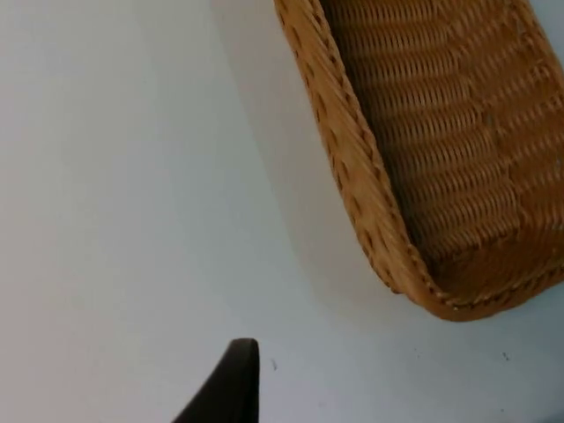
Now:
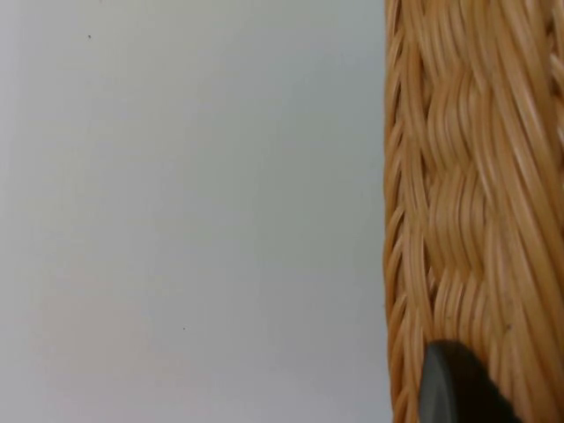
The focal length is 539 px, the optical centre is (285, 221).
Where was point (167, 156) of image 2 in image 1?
out of view
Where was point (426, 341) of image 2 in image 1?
moved
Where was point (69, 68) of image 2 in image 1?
out of view
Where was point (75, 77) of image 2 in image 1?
out of view
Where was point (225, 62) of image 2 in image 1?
out of view
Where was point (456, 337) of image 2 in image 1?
moved
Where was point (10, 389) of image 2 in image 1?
out of view
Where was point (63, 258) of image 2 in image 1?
out of view
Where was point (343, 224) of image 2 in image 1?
out of view
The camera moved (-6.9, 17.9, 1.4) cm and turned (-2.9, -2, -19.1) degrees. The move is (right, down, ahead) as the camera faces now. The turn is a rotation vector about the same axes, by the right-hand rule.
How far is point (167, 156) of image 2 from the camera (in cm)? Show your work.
In image 1: out of view, so can't triangulate
Depth ≈ 24.8 cm
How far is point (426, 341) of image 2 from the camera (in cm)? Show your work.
In image 1: it moved, so can't triangulate
Depth ≈ 13.7 cm
